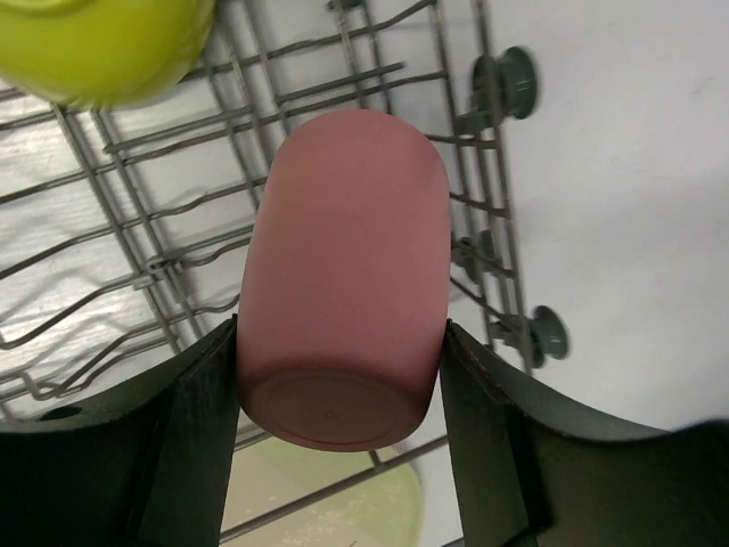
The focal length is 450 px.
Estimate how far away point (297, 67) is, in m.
0.229
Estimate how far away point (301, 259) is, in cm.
12.4
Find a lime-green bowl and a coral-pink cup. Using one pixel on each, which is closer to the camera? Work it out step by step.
Lime-green bowl: pixel (82, 54), depth ≈ 16.0 cm
Coral-pink cup: pixel (343, 316), depth ≈ 11.6 cm
Compare the depths: 11.6 < 16.0
Answer: coral-pink cup
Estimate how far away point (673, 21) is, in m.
0.286
